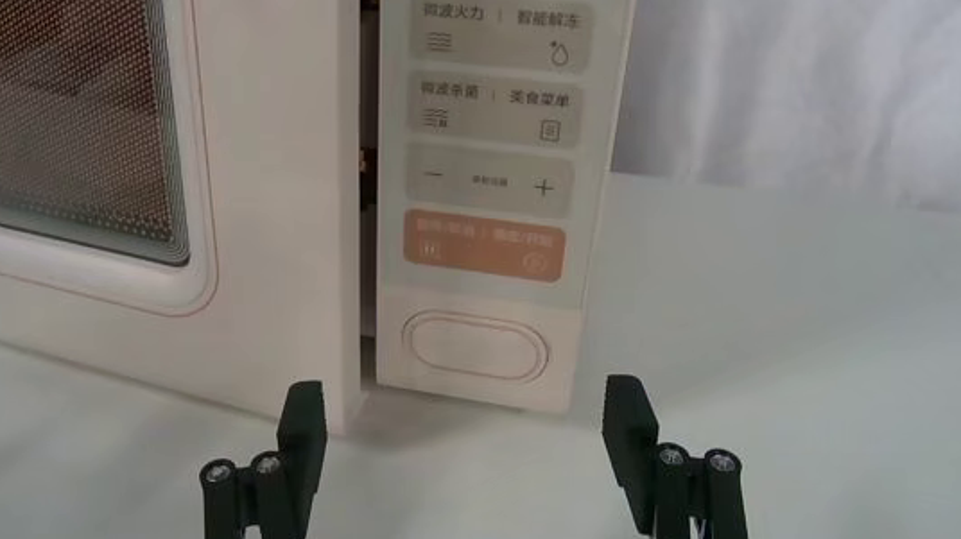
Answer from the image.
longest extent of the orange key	6.0 cm
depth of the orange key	26.2 cm
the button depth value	28.2 cm
